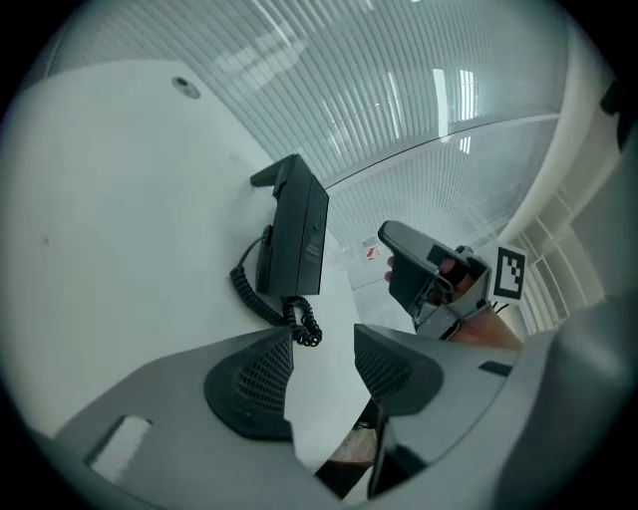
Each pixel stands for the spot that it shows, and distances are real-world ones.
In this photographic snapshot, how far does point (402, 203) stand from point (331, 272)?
450mm

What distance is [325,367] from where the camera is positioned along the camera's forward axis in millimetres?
235

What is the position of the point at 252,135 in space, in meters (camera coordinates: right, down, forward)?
(-0.174, -0.306, 0.309)

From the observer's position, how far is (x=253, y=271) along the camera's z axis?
0.590 ft

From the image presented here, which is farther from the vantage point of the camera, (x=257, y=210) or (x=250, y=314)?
(x=257, y=210)

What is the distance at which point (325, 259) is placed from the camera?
1.515ft

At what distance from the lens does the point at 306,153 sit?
39.6 centimetres

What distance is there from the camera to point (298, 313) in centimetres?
22.8

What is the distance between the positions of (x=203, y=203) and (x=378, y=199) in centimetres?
58.4

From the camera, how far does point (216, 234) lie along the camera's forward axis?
0.483ft

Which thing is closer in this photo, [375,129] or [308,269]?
[308,269]

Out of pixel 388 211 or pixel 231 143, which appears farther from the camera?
pixel 388 211

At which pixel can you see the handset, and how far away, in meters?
(275, 238), 0.167 meters

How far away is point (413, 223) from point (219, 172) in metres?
0.836

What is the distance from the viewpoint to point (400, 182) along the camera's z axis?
19.95 inches

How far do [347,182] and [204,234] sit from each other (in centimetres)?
44.7

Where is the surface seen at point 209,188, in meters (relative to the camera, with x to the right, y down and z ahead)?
(-0.137, -0.081, 0.153)

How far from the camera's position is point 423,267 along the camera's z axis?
142mm
